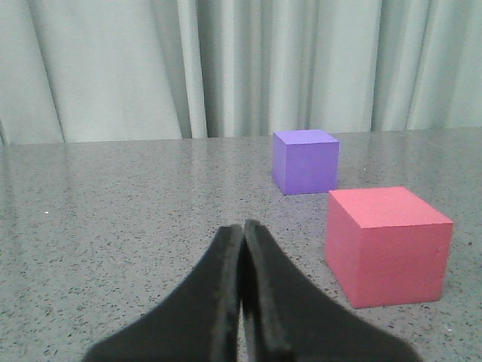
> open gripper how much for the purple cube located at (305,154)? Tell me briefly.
roughly 77 mm
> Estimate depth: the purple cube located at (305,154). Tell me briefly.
I'd say 401 mm.
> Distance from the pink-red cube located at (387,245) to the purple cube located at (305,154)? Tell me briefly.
~184 mm
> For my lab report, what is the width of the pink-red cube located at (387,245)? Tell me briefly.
Best guess: 84 mm.
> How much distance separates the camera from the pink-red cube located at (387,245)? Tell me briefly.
Somewhere near 228 mm.
